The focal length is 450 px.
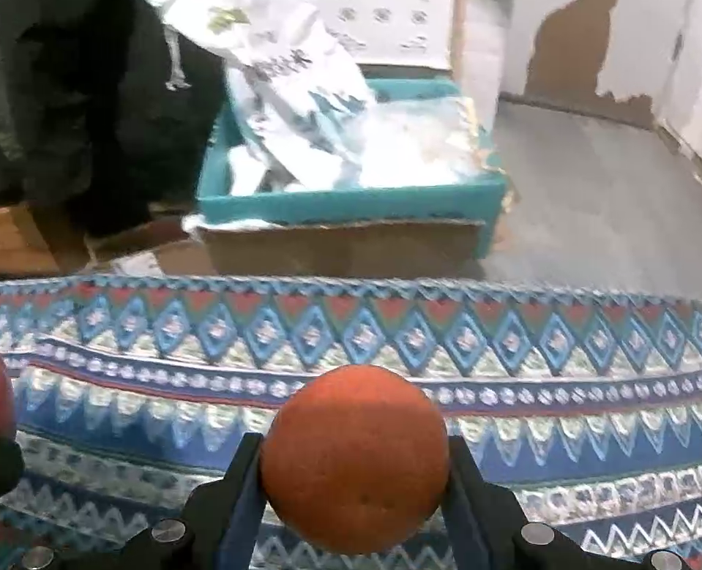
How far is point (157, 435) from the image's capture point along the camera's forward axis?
10.85 inches

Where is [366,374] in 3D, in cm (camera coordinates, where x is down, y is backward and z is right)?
(2.1, -10.4, 0.4)

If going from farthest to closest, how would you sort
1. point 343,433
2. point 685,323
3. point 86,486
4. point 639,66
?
1. point 639,66
2. point 685,323
3. point 86,486
4. point 343,433

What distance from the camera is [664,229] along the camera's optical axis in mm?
1028

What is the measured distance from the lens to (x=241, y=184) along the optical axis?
545mm

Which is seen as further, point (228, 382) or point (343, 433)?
point (228, 382)

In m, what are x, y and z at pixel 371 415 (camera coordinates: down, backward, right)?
(0.027, -0.093, 0.004)

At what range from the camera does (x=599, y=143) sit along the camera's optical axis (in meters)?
1.323

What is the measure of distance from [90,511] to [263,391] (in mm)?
148

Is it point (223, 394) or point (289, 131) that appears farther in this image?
point (289, 131)

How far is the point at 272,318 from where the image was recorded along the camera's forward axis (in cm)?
32.7

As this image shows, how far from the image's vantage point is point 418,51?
647mm

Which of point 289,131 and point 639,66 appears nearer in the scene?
point 289,131

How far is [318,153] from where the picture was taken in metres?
0.536

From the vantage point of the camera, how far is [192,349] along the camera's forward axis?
1.037 feet

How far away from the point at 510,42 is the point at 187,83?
1.277 meters

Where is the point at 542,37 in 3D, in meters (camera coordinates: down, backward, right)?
(-0.874, -1.298, 0.650)

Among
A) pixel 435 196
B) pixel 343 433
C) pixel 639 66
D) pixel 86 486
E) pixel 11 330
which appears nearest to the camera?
pixel 343 433

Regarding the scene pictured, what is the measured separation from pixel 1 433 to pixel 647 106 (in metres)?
1.968

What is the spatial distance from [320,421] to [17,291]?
411 mm

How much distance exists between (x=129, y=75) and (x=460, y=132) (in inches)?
18.33

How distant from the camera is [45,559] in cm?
5.8

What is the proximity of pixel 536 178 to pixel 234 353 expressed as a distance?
3.589ft
